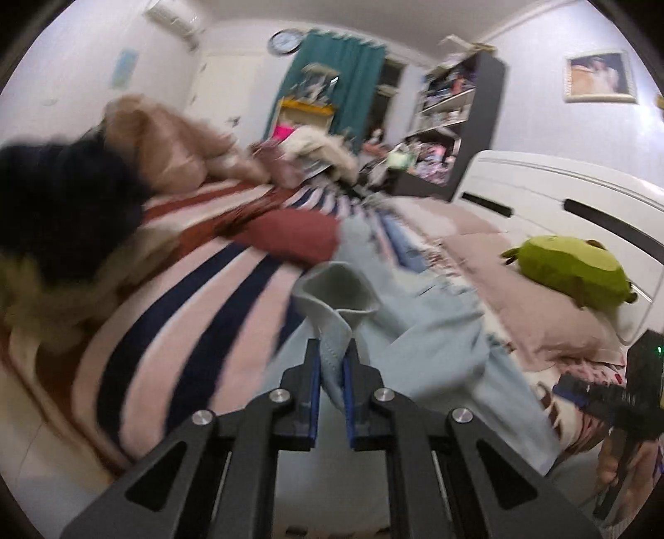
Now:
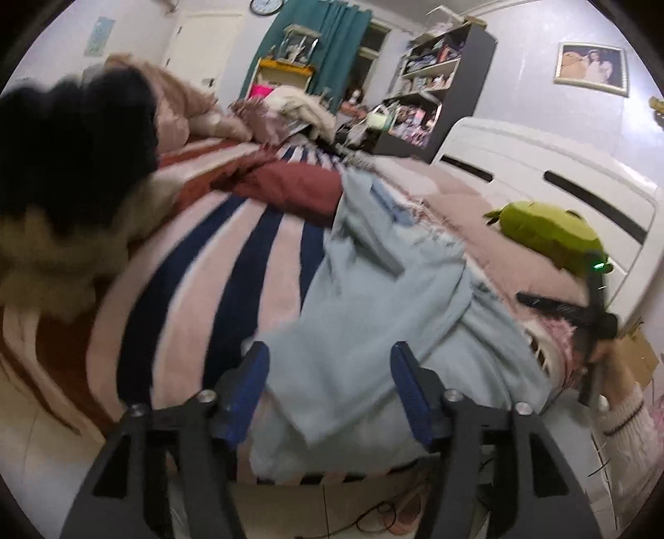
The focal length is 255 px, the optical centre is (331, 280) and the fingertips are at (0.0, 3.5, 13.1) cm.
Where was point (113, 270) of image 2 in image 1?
[100, 315]
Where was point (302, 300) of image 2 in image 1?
[269, 362]
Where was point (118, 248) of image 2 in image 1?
[104, 296]
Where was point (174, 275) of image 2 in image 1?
[153, 327]
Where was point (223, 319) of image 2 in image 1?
[187, 376]
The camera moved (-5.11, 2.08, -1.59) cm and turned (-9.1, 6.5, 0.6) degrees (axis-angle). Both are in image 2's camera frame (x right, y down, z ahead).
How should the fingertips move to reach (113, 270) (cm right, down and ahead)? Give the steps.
In image 1: (100, 315)
Lens distortion: too large to triangulate
Depth by eye ≈ 16.1 cm
Right of the camera ≈ -18.9 cm
Down from the camera ≈ -0.8 cm
From the fingertips = (right, down, depth) - fingertips = (-18.9, -0.8, 16.1) - (0.0, 3.5, 13.1) = (-18.9, -4.3, 3.0) cm
Between the fingers? no
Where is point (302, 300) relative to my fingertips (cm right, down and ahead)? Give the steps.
In image 1: (269, 362)
Lens distortion: small
With the camera's turn undone = (269, 362) rotated by (9.1, -6.5, -0.6) degrees = (241, 322)
Shift in x = 241 - 302 = -61 px
Pixels from centre = 241 - 331 = -90 px
Depth = (focal length × move right - pixels from centre × move ahead) / shift = (255 × (-5.11) - (-90) × (-1.59)) / (-61) = (-1303.05 - 143.1) / (-61) = -1446.15 / (-61) = 23.7 cm
Right of the camera = (x - centre x) × depth / focal length = (302 - 331) × 23.7 / 255 = -2.7 cm
Down from the camera = (y - centre y) × depth / focal length = (300 - 280) × 23.7 / 255 = 1.9 cm
From the fingertips = (right, down, depth) - fingertips = (-2.7, 1.9, 23.7) - (0.0, 3.5, 13.1) = (-2.7, -1.6, 10.6) cm
Between the fingers? no
